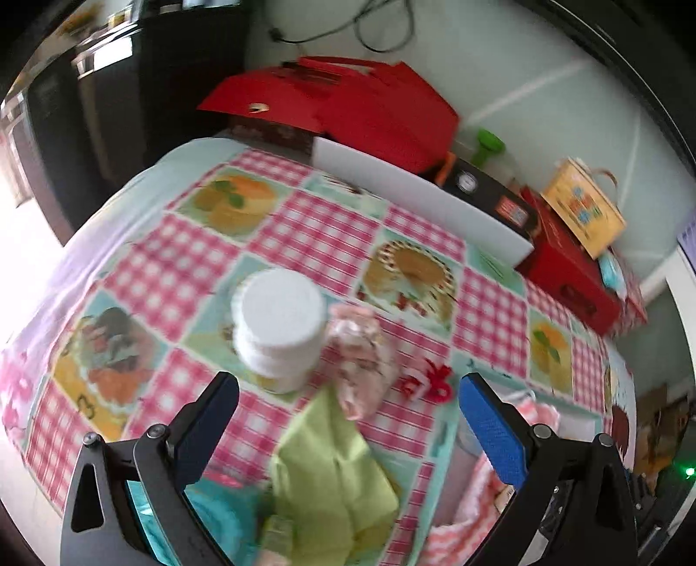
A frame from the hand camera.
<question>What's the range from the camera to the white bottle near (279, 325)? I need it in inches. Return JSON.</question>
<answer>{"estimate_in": 5.3}</answer>
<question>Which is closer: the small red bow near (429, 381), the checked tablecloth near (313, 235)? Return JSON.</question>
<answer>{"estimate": "small red bow"}</answer>
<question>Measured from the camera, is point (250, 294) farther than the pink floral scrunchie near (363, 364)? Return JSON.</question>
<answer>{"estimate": false}</answer>
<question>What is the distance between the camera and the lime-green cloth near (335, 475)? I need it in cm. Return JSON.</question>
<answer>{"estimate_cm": 17.9}</answer>
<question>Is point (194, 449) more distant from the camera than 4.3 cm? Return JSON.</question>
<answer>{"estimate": true}</answer>
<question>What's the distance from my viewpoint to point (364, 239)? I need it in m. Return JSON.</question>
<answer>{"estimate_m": 0.317}</answer>
